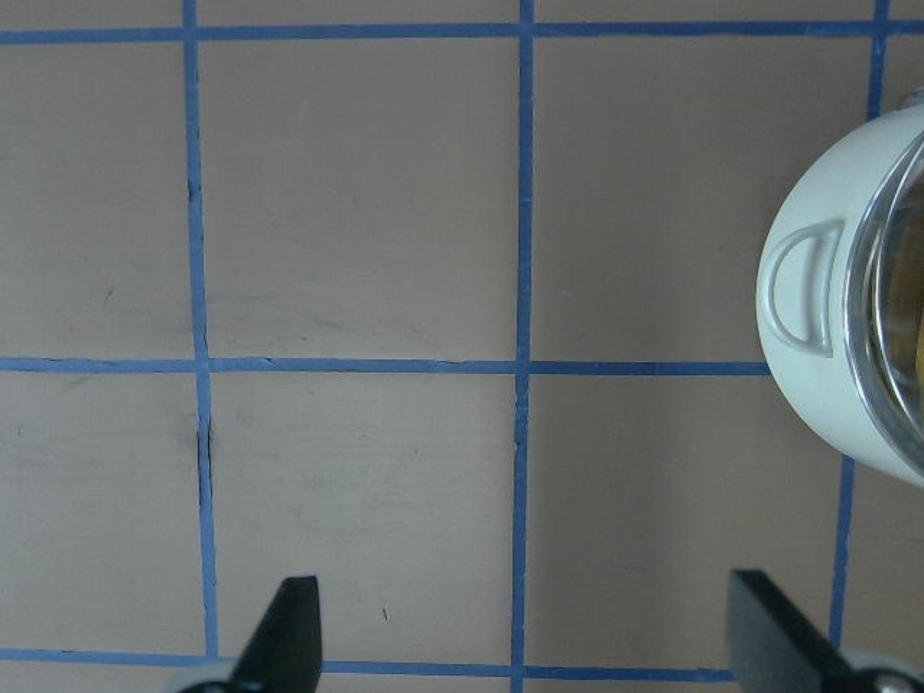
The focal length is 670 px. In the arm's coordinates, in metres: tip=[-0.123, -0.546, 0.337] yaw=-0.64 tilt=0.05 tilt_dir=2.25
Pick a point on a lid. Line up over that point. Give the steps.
Lid: pixel (887, 390)
Where the gripper would land: (505, 384)
Gap right in the image: about 0.197 m
Gap up in the image: about 0.016 m
Image right, in the arm's axes = (cos(yaw), sin(yaw)) = (cos(-0.64), sin(-0.64)) = (0.802, -0.597)
Image up, in the arm's axes = (-sin(yaw), cos(yaw)) = (0.597, 0.802)
Move = gap right * image right + gap up * image up = 0.197 * (0.802, -0.597) + 0.016 * (0.597, 0.802) = (0.168, -0.105) m
New position = tip + move = (-0.123, -0.546) + (0.168, -0.105) = (0.045, -0.651) m
Distance to move = sqrt(0.168^2 + (-0.105)^2) = 0.198 m
Lined up to begin with (within 0.02 m)? 0.198 >= 0.02, so no
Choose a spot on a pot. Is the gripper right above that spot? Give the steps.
Pot: pixel (842, 260)
Where the gripper would land: (505, 384)
Gap right in the image: about 0.174 m
Gap up in the image: about 0.084 m
Image right, in the arm's axes = (cos(yaw), sin(yaw)) = (cos(-0.64), sin(-0.64)) = (0.802, -0.597)
Image up, in the arm's axes = (-sin(yaw), cos(yaw)) = (0.597, 0.802)
Move = gap right * image right + gap up * image up = 0.174 * (0.802, -0.597) + 0.084 * (0.597, 0.802) = (0.190, -0.037) m
New position = tip + move = (-0.123, -0.546) + (0.190, -0.037) = (0.067, -0.583) m
Distance to move = sqrt(0.190^2 + (-0.037)^2) = 0.194 m
Lined up (within 0.02 m)? 0.194 >= 0.02, so no
